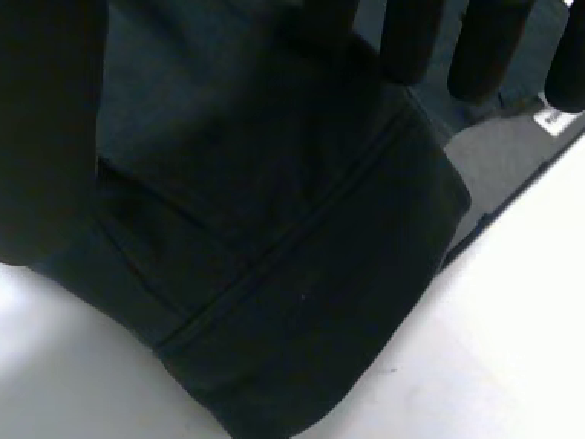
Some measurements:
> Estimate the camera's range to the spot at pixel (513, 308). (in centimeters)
It's roughly 24.2 cm from the lens.
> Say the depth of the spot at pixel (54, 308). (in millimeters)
The camera is 166 mm from the spot at pixel (54, 308).
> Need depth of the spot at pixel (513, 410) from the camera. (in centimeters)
About 21.0 cm from the camera.
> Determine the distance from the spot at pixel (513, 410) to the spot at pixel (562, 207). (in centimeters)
I'd say 13.3 cm.
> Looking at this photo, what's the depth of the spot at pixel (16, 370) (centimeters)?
Around 15.3 cm.
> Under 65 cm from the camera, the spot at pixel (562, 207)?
yes
